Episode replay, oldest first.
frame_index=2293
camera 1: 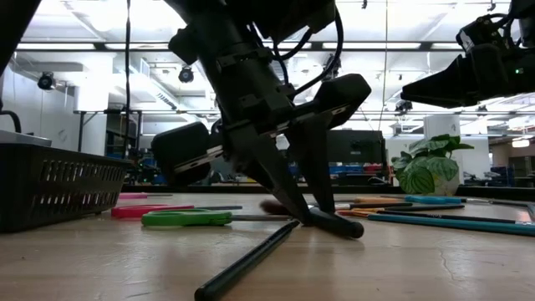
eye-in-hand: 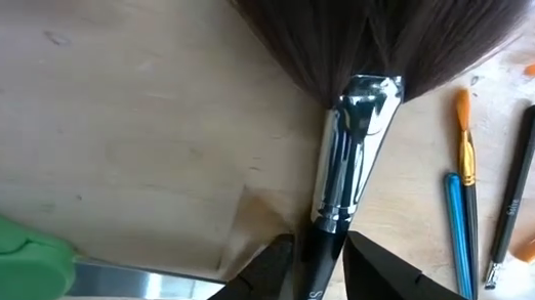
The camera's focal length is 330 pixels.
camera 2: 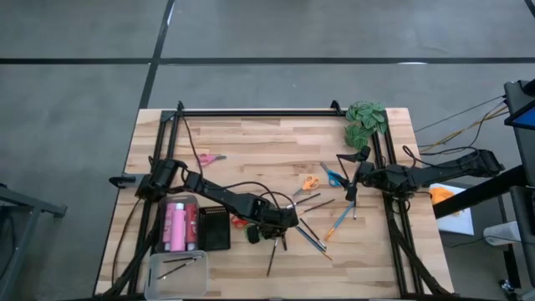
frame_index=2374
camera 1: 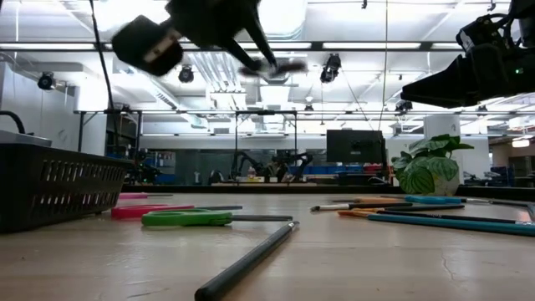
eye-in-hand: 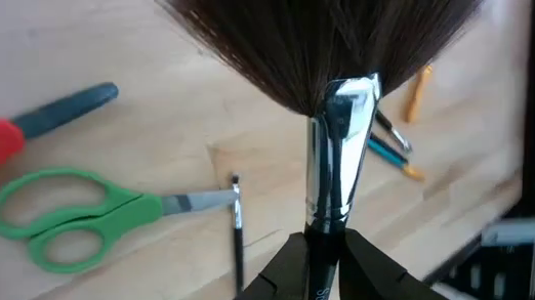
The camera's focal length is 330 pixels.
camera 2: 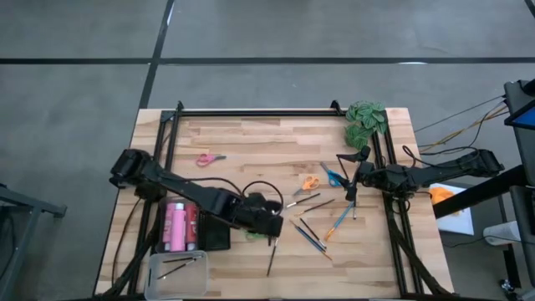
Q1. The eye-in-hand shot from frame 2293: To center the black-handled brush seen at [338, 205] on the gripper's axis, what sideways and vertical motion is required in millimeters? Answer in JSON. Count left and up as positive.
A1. {"left_mm": -4, "up_mm": 19}

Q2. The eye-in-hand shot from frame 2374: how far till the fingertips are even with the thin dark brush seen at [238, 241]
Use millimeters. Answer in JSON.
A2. {"value_mm": 110}

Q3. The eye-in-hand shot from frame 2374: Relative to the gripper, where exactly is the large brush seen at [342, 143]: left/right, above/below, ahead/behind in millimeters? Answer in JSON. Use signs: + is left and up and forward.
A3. {"left_mm": -3, "up_mm": 37, "forward_mm": -16}

